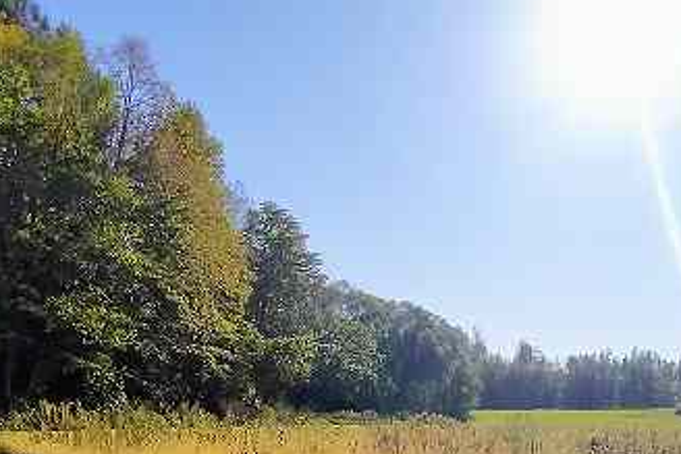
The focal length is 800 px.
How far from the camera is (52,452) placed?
427 inches

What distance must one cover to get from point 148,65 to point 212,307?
9.74 m

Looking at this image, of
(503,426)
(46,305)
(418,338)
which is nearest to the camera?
(503,426)

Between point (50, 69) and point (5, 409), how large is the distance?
1165cm

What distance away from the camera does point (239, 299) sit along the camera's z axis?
26.9 metres

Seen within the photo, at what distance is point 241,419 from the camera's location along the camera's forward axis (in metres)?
14.0

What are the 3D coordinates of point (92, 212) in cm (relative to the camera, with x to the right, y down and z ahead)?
(-768, -33, 2525)

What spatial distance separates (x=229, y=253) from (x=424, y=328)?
18963 millimetres

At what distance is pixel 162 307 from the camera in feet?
80.1

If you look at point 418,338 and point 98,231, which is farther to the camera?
point 418,338

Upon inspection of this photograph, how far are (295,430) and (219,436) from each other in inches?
43.1

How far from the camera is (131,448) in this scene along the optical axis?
10.6 meters

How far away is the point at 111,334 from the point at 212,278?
428 centimetres

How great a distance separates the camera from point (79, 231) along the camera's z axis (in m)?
24.9

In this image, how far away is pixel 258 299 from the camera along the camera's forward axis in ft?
99.8

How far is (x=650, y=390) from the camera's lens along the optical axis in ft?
152

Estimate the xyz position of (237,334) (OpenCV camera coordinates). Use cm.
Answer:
(-324, 347, 2509)

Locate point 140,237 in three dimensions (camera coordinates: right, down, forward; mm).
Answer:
(-6279, 434, 25438)

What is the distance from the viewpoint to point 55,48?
28.1 metres

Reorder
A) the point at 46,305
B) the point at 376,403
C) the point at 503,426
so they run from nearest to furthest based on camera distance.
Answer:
the point at 503,426 < the point at 46,305 < the point at 376,403

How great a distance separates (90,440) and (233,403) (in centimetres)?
1134

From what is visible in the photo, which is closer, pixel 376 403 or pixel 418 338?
pixel 376 403
